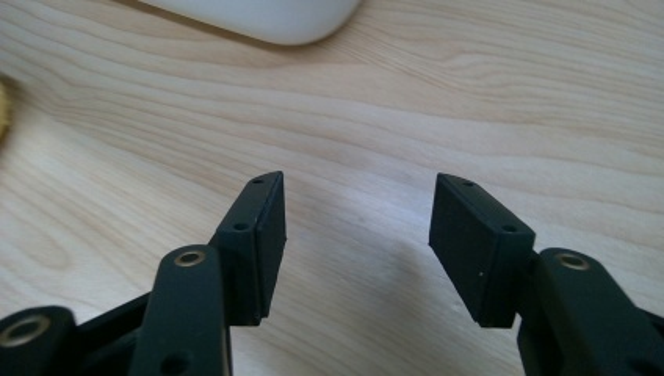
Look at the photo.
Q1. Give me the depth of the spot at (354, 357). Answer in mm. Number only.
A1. 111

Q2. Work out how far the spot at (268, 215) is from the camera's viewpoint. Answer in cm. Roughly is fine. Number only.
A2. 8

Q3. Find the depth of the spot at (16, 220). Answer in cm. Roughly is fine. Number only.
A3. 13

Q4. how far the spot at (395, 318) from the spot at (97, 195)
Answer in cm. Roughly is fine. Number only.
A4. 13

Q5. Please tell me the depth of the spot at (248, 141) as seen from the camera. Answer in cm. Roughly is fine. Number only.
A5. 14

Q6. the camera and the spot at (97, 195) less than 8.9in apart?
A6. yep

